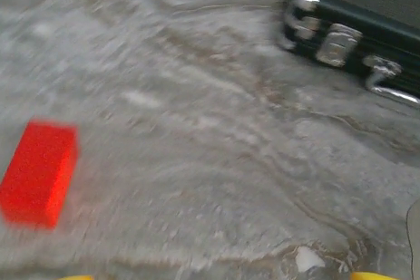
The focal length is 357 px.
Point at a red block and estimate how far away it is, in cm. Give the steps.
Location: (36, 172)
Endpoints: (21, 224), (55, 123)
Span in pixels = √((55 - 21)² + (224 - 123)²) = 107 px
Real span ≈ 6.4 cm
Depth = focal length × real span / span in pixels = 357 × 6.4 / 107 = 21.4 cm
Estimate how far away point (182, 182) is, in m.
0.26
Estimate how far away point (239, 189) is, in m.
0.27
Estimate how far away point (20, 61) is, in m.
0.28
